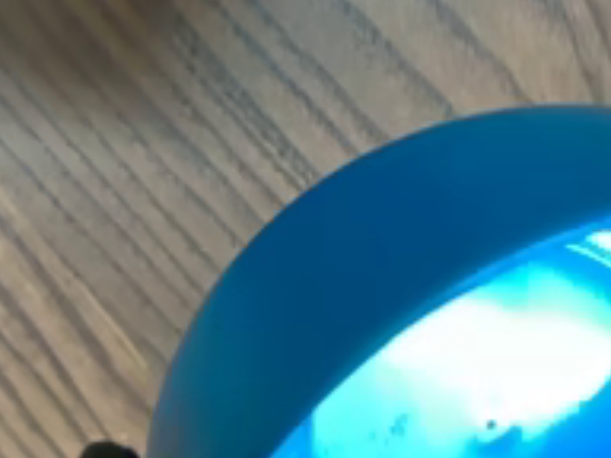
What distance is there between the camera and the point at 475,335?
0.113 m

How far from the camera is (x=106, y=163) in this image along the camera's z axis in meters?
0.210

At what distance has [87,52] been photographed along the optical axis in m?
0.196

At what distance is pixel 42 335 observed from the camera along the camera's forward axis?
0.228 meters

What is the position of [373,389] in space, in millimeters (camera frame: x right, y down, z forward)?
(7, 17, 112)

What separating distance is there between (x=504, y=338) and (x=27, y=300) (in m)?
0.135

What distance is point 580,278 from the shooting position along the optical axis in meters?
0.114

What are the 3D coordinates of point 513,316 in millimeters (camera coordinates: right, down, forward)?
(21, 9, 113)

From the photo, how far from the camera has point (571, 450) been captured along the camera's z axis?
0.118 m

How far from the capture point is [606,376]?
116mm

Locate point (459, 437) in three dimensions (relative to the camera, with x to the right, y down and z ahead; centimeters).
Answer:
(1.6, 2.2, 11.5)

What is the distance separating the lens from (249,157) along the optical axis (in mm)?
221

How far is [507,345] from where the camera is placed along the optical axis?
11.3 cm
